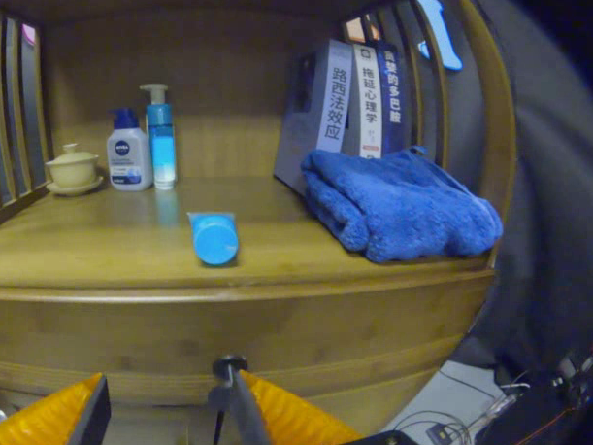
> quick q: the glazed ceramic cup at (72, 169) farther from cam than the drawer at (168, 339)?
Yes
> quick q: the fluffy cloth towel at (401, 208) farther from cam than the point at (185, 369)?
Yes
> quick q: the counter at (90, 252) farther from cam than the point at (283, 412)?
Yes
